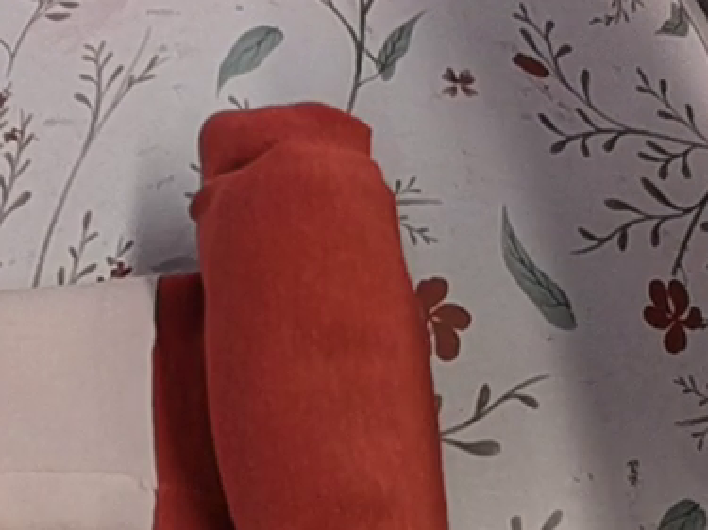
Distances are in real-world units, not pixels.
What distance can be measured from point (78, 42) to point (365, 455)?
134 mm

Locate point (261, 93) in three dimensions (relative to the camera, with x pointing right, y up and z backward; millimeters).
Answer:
(-23, 42, -153)

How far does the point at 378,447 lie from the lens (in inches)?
3.21

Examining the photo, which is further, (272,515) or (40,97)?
(40,97)

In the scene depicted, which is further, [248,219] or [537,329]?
[537,329]

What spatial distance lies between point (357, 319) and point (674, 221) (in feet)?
0.37

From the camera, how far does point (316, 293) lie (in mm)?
87

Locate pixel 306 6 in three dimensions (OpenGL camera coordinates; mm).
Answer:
(-13, 72, -170)

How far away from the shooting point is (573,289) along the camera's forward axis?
142mm

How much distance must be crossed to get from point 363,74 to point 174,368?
9.1cm

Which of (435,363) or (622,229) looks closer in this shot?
(435,363)

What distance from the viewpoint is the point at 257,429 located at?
8.3 cm

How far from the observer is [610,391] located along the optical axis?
132 millimetres

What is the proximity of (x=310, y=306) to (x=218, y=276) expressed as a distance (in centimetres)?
1.5

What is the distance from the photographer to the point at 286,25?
0.543ft

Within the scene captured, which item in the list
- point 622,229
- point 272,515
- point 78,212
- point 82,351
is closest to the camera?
point 272,515

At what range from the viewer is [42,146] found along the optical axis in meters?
0.14

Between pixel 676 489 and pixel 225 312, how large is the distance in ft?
0.34

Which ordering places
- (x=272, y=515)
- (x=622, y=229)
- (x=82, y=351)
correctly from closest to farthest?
1. (x=272, y=515)
2. (x=82, y=351)
3. (x=622, y=229)

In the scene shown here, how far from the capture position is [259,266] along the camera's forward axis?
89mm

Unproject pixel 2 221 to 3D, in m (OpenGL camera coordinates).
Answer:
(-0.077, 0.011, -0.128)

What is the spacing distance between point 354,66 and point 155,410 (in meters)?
0.10

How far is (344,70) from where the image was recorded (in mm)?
161
